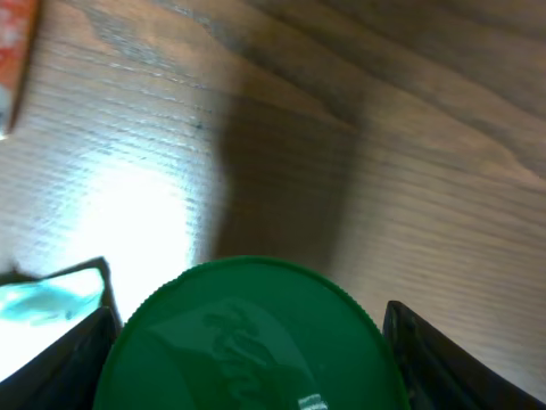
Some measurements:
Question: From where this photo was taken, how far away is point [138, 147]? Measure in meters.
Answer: 0.147 m

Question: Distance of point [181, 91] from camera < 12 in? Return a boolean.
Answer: true

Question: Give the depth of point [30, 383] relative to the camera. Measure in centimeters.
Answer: 6.2 cm

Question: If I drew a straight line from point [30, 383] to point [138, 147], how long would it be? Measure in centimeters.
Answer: 10.2 cm

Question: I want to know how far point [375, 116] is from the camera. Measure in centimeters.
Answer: 15.2 cm

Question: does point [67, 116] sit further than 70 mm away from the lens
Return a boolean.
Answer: true

